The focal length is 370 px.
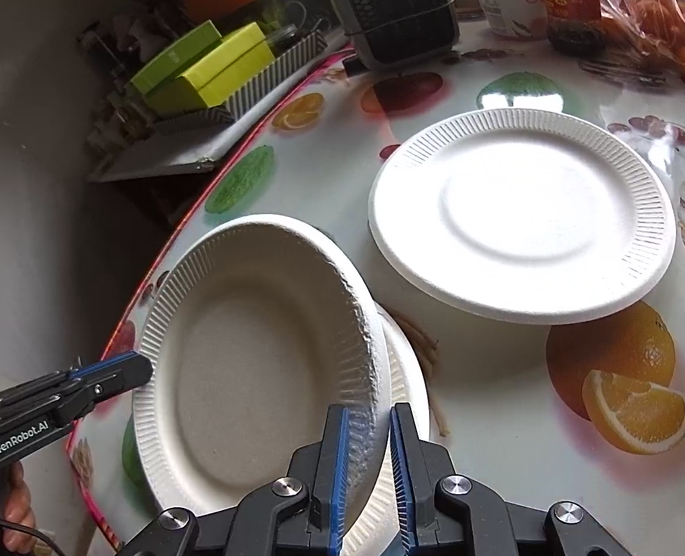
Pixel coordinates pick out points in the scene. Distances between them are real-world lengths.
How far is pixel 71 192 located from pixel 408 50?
987 millimetres

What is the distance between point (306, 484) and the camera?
0.258 ft

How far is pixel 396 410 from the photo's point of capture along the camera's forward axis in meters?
0.113

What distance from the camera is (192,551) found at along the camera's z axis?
58 mm

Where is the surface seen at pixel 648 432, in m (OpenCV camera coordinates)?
(0.126, 0.059, 0.101)

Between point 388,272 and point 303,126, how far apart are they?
0.226 metres

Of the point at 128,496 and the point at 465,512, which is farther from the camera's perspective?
the point at 128,496

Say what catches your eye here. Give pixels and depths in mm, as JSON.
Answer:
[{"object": "tilted plate", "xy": [252, 368], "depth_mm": 171}, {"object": "small grey heater", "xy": [394, 6], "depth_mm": 288}]

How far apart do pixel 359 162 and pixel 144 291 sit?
0.763ft

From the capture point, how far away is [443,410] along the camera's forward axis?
14.9 centimetres

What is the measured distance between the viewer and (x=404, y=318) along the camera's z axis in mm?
184

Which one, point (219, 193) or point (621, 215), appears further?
point (219, 193)

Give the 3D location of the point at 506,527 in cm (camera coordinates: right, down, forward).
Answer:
(3.3, 5.0, 5.6)

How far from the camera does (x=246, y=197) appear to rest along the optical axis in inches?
12.64

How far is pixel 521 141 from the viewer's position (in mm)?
215

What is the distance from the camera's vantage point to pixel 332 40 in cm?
55.1

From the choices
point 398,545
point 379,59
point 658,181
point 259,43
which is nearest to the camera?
point 398,545

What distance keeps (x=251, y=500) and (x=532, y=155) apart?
240 millimetres
